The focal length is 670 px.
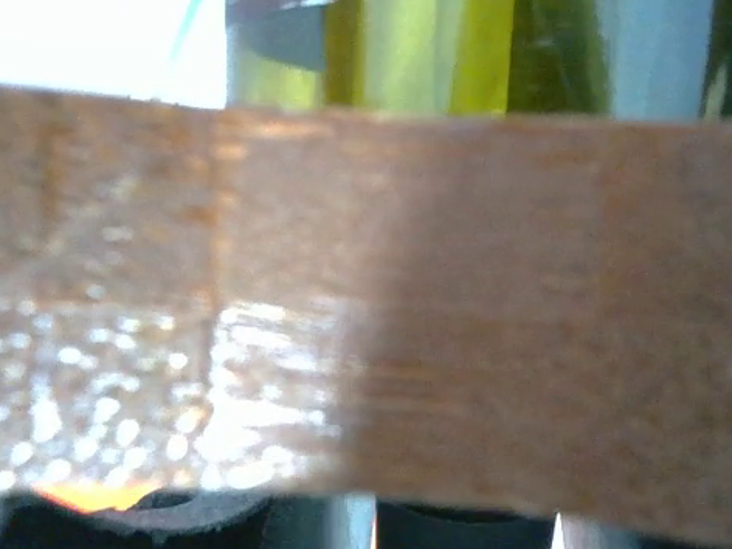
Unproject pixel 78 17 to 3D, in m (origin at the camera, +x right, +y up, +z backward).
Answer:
(-0.109, 0.099, -0.278)

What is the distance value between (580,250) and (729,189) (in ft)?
0.036

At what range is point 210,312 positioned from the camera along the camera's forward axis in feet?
0.165

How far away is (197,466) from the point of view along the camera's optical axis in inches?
2.00

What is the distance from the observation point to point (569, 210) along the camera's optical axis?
4.7cm

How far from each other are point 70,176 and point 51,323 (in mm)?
10

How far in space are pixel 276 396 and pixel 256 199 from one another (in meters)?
0.014

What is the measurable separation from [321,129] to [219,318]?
1.5 cm

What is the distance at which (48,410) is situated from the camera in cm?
5.0

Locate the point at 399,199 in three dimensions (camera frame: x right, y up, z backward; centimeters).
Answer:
(0.3, 0.5, -4.9)

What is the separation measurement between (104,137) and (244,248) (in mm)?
12

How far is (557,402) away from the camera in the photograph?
4.7 centimetres

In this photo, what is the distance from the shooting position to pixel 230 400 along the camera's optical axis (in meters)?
0.051

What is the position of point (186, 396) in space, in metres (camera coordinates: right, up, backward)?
(-0.013, -0.009, -0.051)

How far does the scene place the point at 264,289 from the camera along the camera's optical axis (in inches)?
1.97

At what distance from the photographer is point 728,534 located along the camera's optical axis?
4.1cm

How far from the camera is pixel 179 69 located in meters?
0.297
